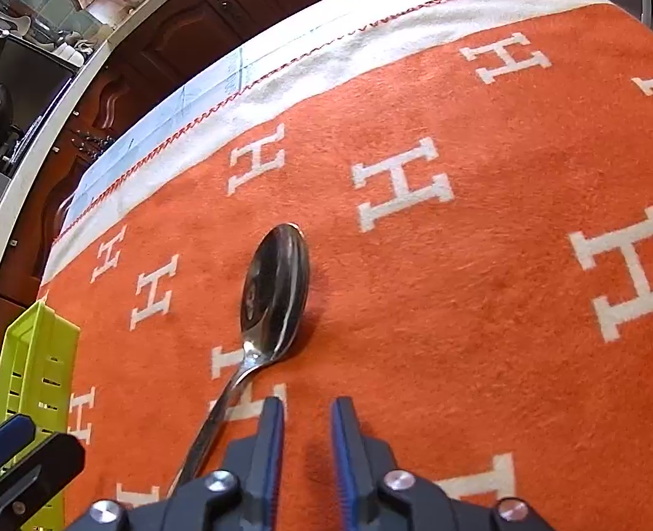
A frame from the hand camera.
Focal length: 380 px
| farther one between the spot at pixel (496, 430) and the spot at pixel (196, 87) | the spot at pixel (196, 87) |
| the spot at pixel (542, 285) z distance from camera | 0.123 metres |
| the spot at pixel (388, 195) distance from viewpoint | 0.176 metres |
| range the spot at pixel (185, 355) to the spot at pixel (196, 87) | 0.339 metres |
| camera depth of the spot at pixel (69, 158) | 0.610 metres |
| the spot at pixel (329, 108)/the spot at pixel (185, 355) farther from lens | the spot at pixel (329, 108) |
